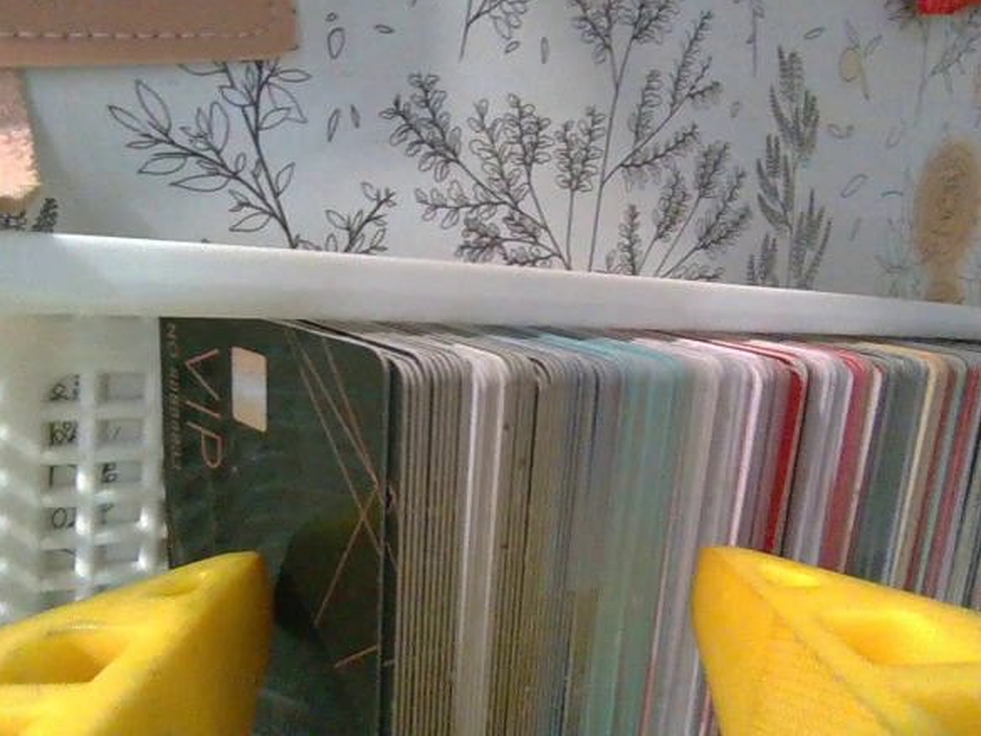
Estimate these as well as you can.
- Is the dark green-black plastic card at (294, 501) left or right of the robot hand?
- Left.
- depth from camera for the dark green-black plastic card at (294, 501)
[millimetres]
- 87 millimetres.
